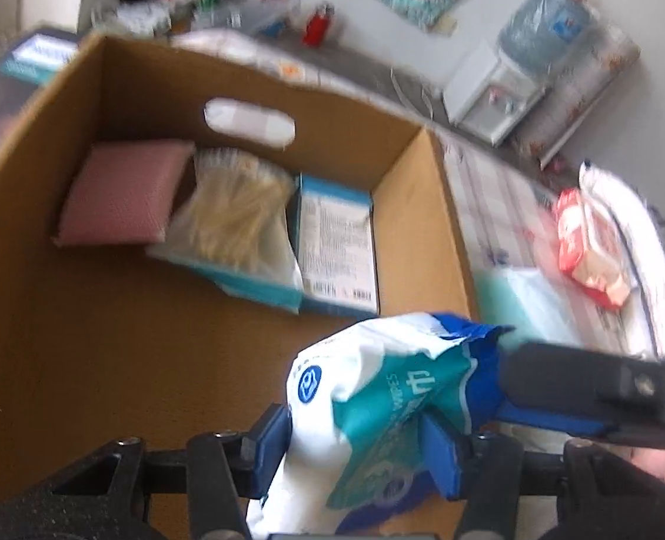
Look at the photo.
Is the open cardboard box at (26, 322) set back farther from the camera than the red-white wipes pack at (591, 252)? Nope
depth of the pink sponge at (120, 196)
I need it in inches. Approximately 11.2 inches
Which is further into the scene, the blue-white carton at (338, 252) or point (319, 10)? Point (319, 10)
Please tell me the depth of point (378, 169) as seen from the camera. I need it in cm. Approximately 38.3 centimeters
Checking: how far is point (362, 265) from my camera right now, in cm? Approximately 35.3 centimeters
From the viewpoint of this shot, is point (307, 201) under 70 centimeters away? Yep
